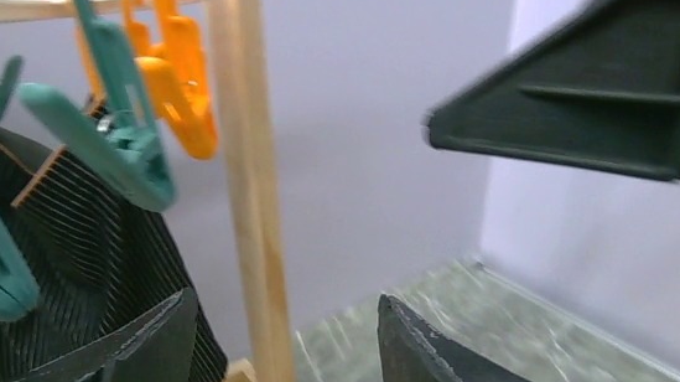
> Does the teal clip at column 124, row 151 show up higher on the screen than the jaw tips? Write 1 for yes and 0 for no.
1
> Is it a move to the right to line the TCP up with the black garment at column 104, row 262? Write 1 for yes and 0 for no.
0
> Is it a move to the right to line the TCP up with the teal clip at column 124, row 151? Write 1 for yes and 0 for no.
0
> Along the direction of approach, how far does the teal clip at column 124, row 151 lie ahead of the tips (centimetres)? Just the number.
2.7
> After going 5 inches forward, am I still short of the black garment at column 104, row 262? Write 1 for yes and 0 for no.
0
